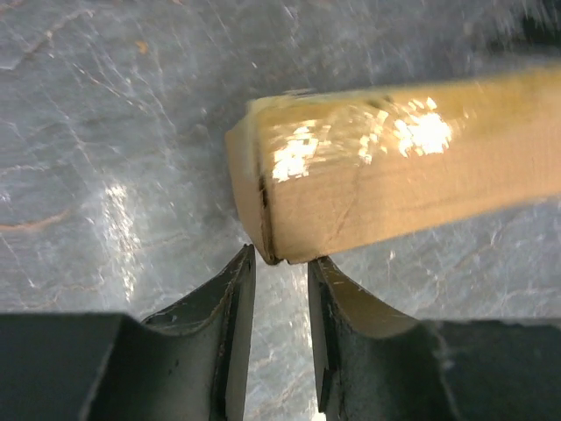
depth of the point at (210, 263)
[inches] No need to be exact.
Approximately 8in.
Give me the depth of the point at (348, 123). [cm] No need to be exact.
Maybe 11cm.
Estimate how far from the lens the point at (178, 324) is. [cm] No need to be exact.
Estimated at 7cm.
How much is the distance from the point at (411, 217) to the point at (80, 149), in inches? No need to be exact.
Just about 7in.
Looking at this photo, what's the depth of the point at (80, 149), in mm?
The point at (80, 149) sits about 178mm away.
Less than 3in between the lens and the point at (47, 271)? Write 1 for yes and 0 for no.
0
